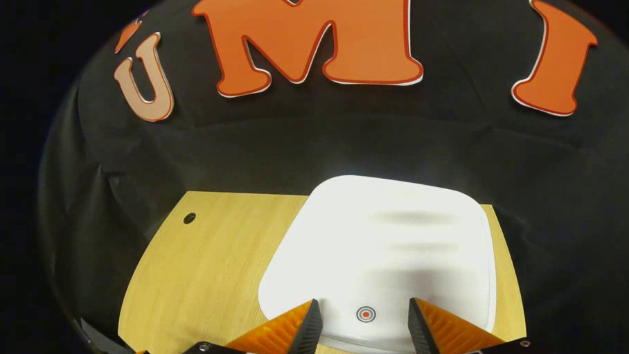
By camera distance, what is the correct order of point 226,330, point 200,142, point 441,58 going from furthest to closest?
1. point 200,142
2. point 226,330
3. point 441,58

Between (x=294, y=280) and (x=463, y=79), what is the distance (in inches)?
14.15

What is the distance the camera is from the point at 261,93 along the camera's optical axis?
36.3 cm

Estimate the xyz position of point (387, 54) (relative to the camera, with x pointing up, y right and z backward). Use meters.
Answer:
(0.196, 0.085, -0.252)

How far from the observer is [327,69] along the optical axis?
29.7 cm

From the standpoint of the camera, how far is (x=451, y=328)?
0.243ft

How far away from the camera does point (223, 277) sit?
46.5 centimetres

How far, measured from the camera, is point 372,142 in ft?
1.330

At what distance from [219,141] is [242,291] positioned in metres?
0.395

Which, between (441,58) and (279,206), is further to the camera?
(279,206)

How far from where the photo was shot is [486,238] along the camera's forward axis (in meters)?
0.163

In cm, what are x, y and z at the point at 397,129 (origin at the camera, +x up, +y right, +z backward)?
(9.8, 13.9, -36.2)

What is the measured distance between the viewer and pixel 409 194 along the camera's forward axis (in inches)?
9.27

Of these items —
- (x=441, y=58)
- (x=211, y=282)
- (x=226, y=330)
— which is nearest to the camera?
(x=441, y=58)

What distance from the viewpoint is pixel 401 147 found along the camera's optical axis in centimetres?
39.4

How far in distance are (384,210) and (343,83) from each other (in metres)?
0.224

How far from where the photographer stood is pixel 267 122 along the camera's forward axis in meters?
0.422

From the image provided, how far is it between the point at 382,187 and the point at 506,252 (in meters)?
0.416

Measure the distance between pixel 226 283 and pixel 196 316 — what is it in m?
0.135

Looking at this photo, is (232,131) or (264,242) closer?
(232,131)

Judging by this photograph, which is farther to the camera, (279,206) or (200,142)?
(279,206)

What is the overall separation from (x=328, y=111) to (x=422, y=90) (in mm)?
158

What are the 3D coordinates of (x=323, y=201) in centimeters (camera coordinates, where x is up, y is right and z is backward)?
(-3.1, 1.0, -25.3)
